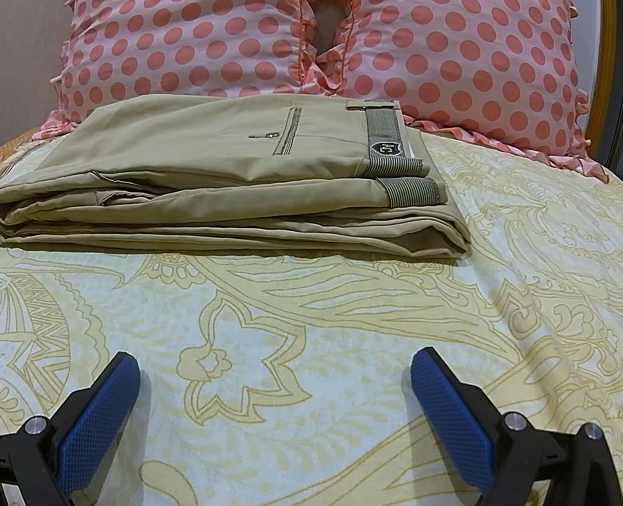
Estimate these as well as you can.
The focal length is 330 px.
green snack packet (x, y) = Not visible.
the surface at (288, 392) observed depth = 0.11 m.
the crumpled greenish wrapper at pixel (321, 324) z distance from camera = Not in this picture.
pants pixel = (224, 182)
